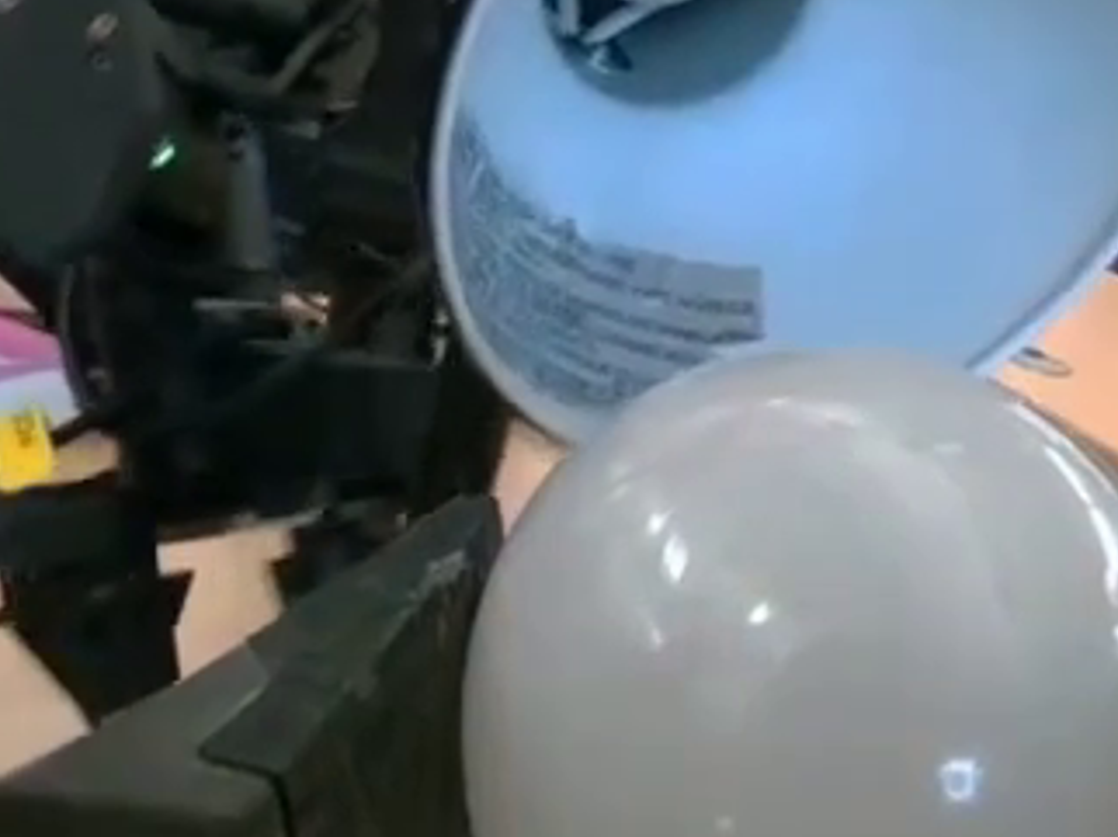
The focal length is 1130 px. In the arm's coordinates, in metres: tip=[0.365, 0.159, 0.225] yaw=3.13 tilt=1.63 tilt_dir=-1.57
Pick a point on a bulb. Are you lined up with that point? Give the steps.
Bulb: at (848, 765)
Going straight down, the gripper lands: below the image
Offset right in the image ≈ 0.000 m
Offset up in the image ≈ -0.035 m (measured in the arm's xy plane; from this camera angle, the point appears above the landing spot)
Image right, in the arm's axes = (cos(yaw), sin(yaw)) = (cos(3.13), sin(3.13)) = (-1.000, 0.012)
Image up, in the arm's axes = (-sin(yaw), cos(yaw)) = (-0.012, -1.000)
Move = offset right * image right + offset up * image up = 0.000 * (-1.000, 0.012) + (-0.035) * (-0.012, -1.000) = (0.000, 0.035) m
Goal = tip + move = (0.365, 0.159) + (0.000, 0.035) = (0.365, 0.194) m
Distance to move = sqrt(0.000^2 + 0.035^2) = 0.035 m
Lined up (within 0.02 m)? 0.035 >= 0.02, so no
